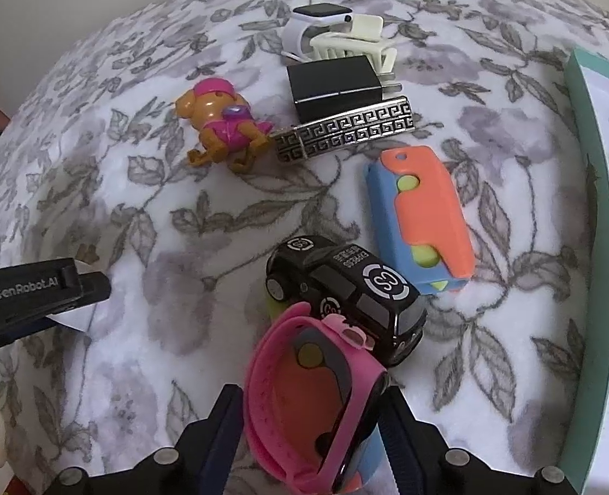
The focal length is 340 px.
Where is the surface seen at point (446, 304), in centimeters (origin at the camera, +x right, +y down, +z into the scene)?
(6.4, 2.4, 14.1)

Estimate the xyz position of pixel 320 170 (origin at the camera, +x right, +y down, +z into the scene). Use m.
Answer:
(0.009, -0.044, 0.187)

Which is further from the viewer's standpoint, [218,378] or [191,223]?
[191,223]

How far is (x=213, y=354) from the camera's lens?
0.16 m

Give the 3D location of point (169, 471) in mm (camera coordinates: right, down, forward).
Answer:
(-32, 50, 60)

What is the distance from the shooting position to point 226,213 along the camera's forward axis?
191mm

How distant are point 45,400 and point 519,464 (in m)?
0.30

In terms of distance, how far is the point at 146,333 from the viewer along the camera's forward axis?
0.567ft

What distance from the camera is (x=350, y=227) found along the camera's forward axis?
0.17 meters

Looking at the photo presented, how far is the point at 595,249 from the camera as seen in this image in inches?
4.83

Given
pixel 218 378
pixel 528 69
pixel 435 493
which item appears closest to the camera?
pixel 435 493

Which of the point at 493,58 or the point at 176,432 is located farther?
the point at 493,58

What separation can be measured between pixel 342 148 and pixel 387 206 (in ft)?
0.17

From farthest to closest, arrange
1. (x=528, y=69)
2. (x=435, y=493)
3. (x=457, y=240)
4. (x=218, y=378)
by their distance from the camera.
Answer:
(x=528, y=69), (x=218, y=378), (x=457, y=240), (x=435, y=493)

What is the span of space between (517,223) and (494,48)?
0.548ft

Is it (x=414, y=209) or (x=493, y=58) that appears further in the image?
(x=493, y=58)

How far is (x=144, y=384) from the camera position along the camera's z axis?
0.16 metres

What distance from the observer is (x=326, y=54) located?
203 millimetres

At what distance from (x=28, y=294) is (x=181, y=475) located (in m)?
0.10

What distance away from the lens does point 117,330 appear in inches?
7.04

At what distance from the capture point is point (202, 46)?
0.974 ft

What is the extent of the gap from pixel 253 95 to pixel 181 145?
0.208ft

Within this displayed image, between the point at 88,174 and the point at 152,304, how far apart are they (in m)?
0.17
